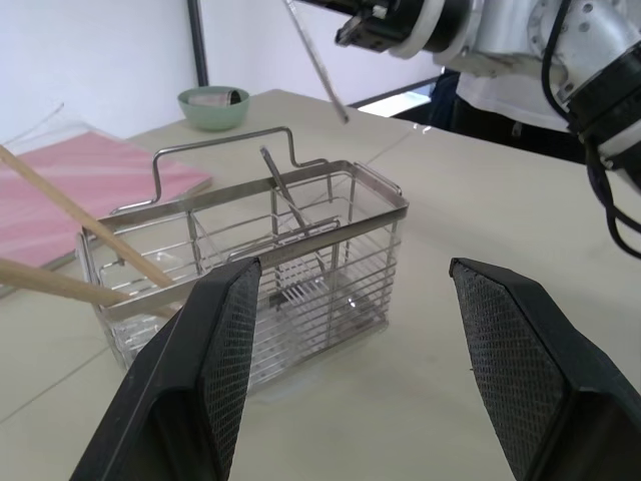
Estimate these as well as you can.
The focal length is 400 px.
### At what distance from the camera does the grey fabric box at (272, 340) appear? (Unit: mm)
grey fabric box not found

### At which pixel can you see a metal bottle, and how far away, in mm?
not in the image

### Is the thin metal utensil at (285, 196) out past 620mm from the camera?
no

